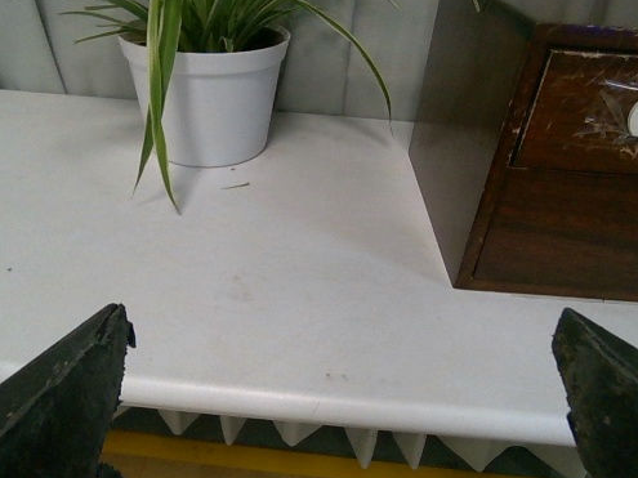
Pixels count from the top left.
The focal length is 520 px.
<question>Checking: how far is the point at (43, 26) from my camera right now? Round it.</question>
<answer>65 cm</answer>
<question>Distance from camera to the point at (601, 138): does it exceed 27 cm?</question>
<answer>yes</answer>
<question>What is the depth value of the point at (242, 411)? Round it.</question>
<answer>33 cm</answer>
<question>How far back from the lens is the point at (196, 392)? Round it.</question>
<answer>33 cm</answer>
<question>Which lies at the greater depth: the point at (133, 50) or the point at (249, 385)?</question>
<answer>the point at (133, 50)</answer>
